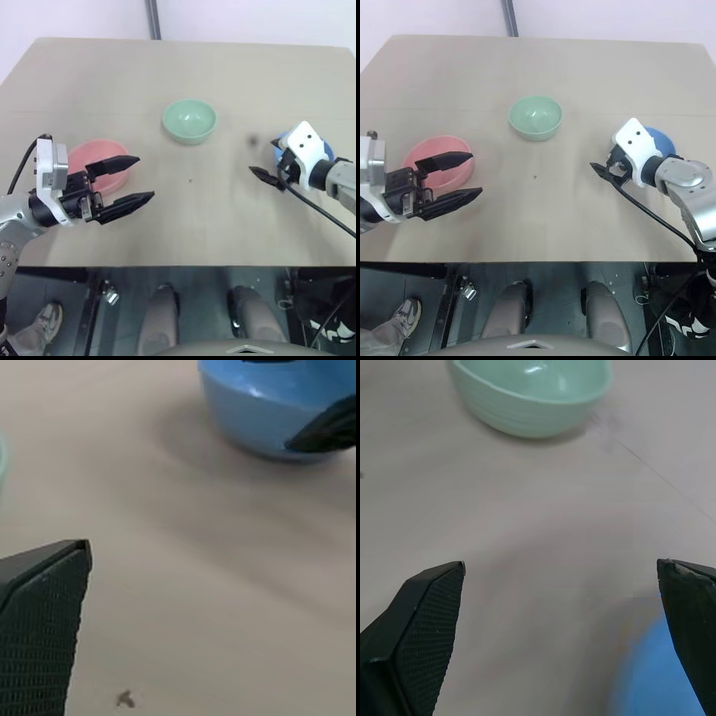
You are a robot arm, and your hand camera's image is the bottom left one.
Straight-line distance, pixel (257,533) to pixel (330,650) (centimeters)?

Approx. 9.1 cm

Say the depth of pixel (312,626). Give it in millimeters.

Approx. 298 mm

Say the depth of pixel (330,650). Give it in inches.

Approx. 11.3 in

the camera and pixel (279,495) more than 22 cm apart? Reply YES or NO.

YES

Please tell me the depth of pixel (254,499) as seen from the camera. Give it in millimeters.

Approx. 384 mm

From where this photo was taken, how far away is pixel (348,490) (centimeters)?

Approx. 39.8 cm

